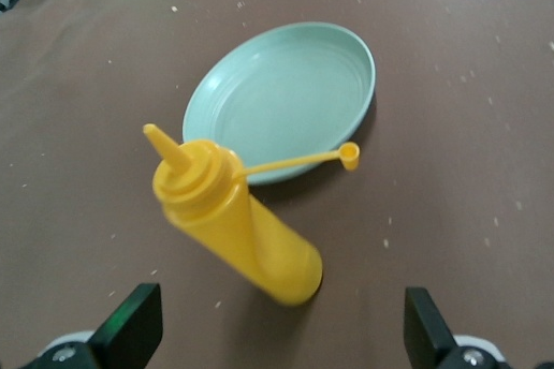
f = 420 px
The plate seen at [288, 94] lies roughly 28.0 centimeters from the fingertips.
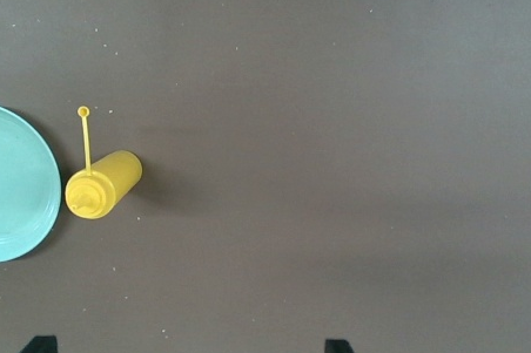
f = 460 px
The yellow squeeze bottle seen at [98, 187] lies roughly 27.9 centimeters from the fingertips.
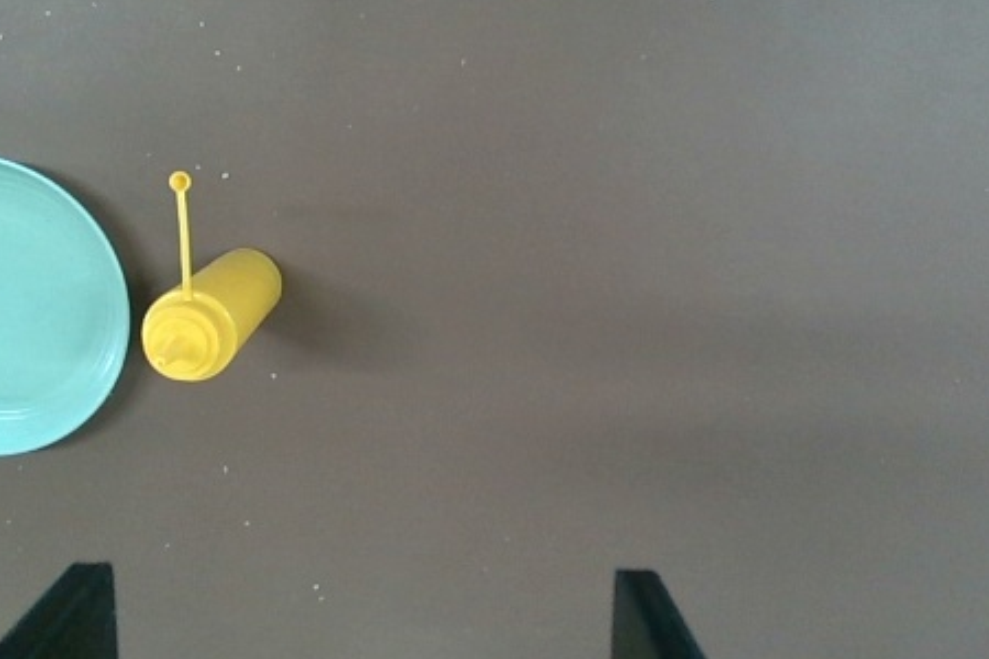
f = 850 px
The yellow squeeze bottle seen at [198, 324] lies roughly 27.4 centimeters from the fingertips.
